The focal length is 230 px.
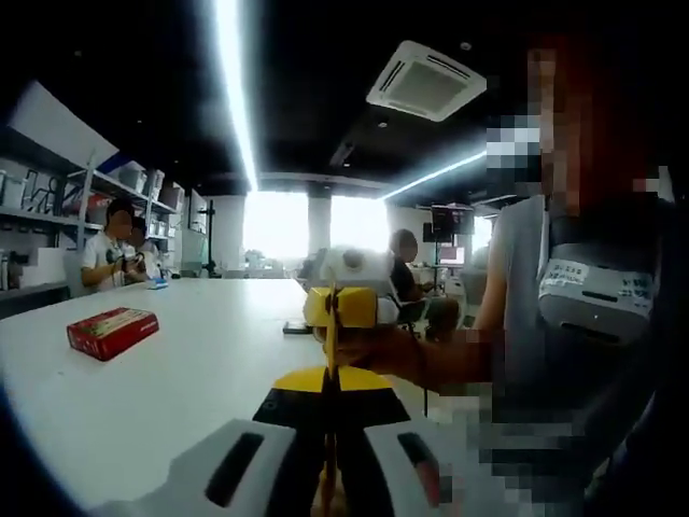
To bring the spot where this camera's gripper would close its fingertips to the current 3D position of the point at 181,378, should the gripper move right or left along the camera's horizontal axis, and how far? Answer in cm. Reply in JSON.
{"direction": "left", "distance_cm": 25.6}

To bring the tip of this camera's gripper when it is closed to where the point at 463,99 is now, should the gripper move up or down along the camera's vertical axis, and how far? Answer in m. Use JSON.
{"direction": "up", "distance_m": 1.653}

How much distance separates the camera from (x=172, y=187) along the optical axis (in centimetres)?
345.1

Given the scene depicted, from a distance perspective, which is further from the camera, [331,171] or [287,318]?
[331,171]

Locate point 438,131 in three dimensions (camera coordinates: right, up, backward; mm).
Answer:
(1535, 1975, -2856)

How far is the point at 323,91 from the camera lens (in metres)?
2.149

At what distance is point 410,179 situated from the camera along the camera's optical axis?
490.8 cm

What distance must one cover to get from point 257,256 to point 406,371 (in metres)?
3.350

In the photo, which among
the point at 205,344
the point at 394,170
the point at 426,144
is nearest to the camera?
the point at 205,344

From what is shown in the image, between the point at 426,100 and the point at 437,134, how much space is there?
54.77 inches

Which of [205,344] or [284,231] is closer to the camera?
[205,344]

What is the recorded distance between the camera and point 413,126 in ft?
9.294

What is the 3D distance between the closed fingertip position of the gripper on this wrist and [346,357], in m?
0.125

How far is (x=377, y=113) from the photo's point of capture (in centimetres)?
260.9

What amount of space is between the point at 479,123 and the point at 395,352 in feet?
11.599

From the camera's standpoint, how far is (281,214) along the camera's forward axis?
5.061m

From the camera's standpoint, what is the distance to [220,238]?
4.741 metres

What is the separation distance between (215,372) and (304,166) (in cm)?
473.4

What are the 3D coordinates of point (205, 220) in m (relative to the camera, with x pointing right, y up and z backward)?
(-1.365, 0.414, -2.027)

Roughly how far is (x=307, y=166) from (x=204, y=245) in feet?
10.485

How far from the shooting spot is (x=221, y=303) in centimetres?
86.4

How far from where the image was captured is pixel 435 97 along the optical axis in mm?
1678

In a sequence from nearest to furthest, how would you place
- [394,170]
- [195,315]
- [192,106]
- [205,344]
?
[205,344], [195,315], [192,106], [394,170]

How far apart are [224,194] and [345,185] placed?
9.693ft

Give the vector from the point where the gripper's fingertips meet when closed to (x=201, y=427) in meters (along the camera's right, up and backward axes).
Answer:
(-0.160, -0.147, -0.055)

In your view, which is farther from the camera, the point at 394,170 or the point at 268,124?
the point at 394,170

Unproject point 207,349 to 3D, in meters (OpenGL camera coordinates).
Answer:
(-0.282, -0.190, -0.406)
